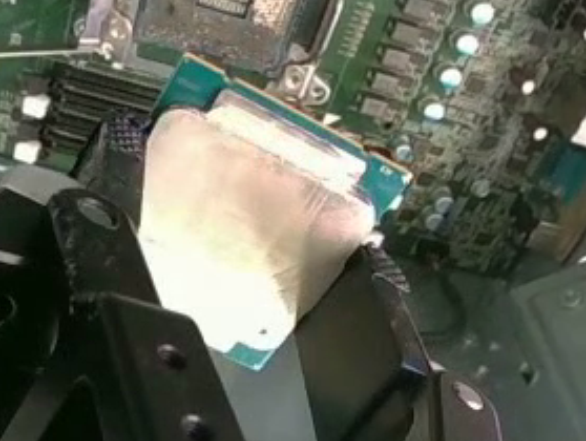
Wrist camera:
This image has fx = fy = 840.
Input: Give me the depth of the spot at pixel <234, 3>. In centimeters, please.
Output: 31
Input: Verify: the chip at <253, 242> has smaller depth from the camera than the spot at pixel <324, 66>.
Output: Yes.
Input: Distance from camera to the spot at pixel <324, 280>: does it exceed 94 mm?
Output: Yes.
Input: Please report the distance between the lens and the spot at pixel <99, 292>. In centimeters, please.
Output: 9
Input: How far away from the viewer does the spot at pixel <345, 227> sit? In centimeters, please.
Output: 15
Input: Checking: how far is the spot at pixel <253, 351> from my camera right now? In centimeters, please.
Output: 15
